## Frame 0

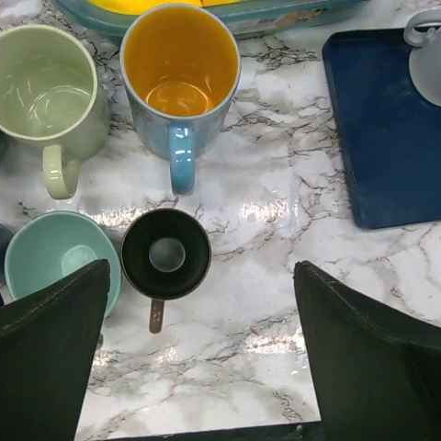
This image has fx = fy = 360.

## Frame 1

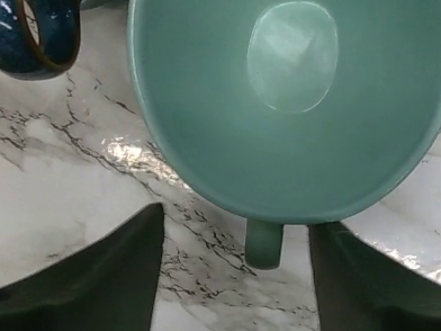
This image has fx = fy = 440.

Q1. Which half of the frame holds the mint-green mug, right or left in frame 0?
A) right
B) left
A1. B)

